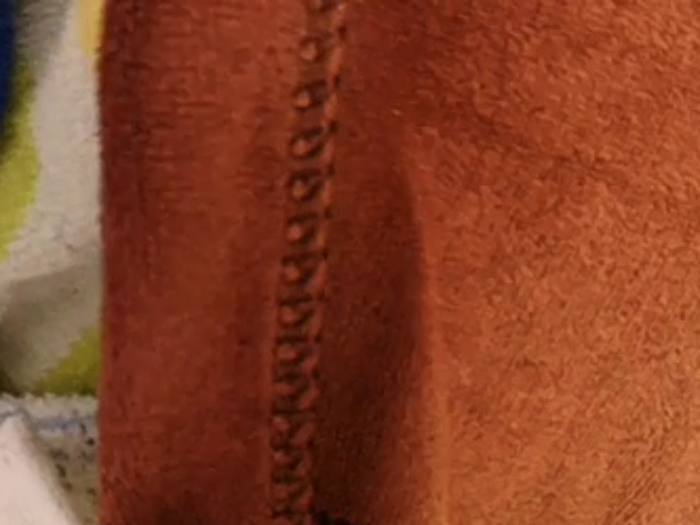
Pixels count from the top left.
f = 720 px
The surface at (123, 357) sits 92 millimetres from the camera.
By my estimate, the surface at (266, 407) is 94 millimetres from the camera.
Comparing the surface at (475, 458) and the surface at (195, 500), the more distant object is the surface at (475, 458).
The surface at (292, 498) and the surface at (475, 458) sit about 55 millimetres from each other.
The z-distance from the camera to the surface at (62, 216) is 98 millimetres.
The depth of the surface at (538, 3) is 102 millimetres.
The direct distance between the surface at (266, 407) and the surface at (195, 500) works out to 16 millimetres.
